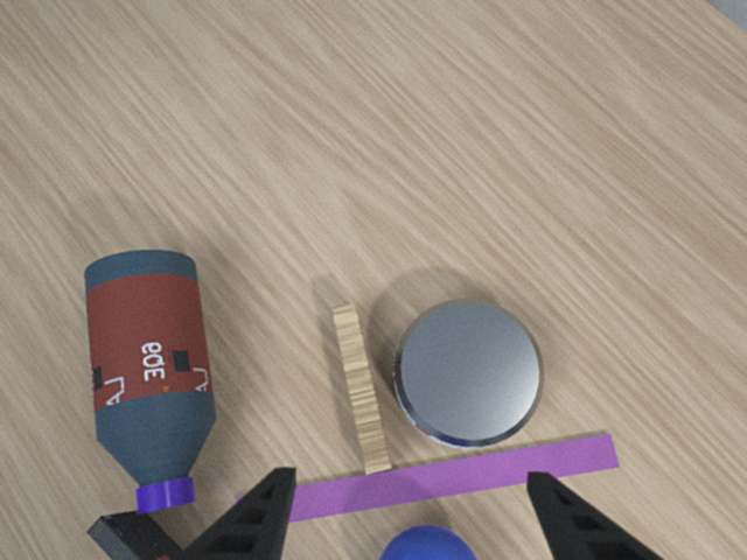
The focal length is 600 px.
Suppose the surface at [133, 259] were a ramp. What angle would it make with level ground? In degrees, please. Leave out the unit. 14
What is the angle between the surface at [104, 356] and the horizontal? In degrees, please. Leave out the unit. 27
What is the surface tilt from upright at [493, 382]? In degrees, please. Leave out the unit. 90
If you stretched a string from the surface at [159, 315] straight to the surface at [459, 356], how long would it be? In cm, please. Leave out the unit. 17
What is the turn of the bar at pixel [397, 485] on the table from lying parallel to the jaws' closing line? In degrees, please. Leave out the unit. 10
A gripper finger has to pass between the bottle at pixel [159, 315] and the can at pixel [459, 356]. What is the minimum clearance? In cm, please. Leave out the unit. 10
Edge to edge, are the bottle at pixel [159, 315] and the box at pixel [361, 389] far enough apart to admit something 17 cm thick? No
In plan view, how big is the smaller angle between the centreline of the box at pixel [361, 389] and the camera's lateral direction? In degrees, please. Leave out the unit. 77
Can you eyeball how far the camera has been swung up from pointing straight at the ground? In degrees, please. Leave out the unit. 18
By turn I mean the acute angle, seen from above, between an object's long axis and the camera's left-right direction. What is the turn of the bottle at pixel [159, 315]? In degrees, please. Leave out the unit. 78
